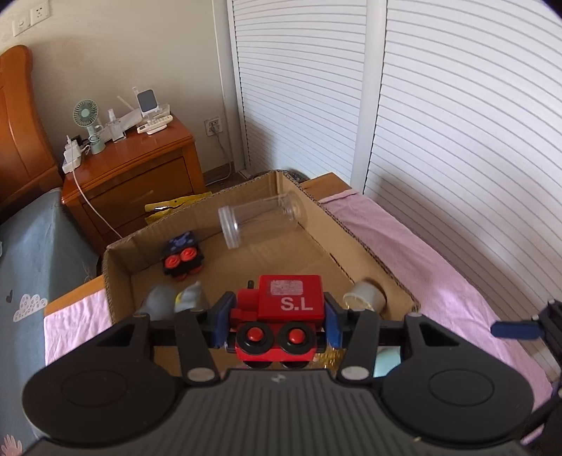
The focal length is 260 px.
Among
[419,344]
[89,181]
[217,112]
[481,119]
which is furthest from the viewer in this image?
[217,112]

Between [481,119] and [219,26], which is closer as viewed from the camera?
[481,119]

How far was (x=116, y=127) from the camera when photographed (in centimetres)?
76.2

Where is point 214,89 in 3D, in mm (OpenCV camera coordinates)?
(-288, -671, 1048)

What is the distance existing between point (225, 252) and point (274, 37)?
763 millimetres

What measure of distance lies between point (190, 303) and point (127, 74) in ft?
3.390

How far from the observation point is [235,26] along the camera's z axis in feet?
2.670

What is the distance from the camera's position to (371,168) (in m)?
0.600

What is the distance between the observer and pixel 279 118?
91.1cm

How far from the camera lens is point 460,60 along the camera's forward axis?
273 mm

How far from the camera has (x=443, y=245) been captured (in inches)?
19.60

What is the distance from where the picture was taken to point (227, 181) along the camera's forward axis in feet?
4.470

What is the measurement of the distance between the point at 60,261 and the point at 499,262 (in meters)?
1.002

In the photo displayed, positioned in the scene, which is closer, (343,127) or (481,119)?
(481,119)

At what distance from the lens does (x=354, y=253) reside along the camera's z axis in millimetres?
258

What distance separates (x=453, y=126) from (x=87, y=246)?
3.443ft

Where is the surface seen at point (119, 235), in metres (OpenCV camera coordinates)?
(-0.543, -0.001, 0.787)

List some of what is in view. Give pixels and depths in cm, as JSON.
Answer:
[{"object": "red toy train", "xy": [281, 321], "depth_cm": 11.9}, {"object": "open cardboard box", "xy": [372, 256], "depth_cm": 23.2}]
